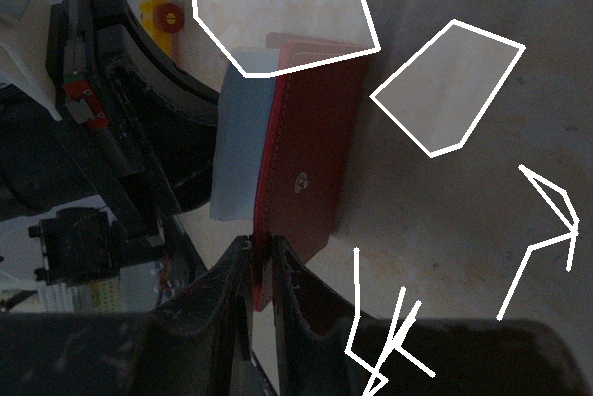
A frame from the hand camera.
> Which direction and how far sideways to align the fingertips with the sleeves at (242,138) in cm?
left: 0.7
